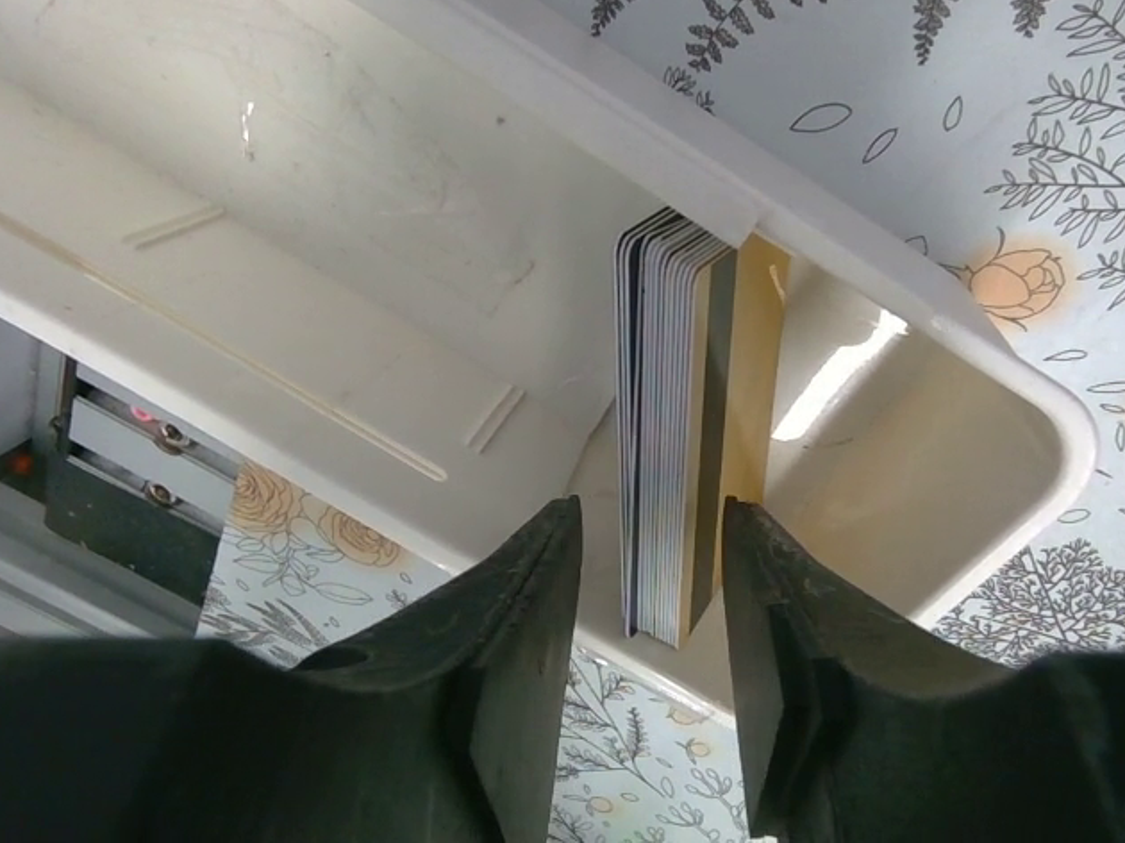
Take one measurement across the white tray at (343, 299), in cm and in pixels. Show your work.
Physical size: about 10.6 cm
Edge pixels: (345, 510), (606, 46)
Size in the image = sqrt((606 - 345)^2 + (510 - 46)^2) = 532 px
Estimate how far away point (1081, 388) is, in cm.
17.6
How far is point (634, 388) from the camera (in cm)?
12.5
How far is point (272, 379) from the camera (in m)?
0.16
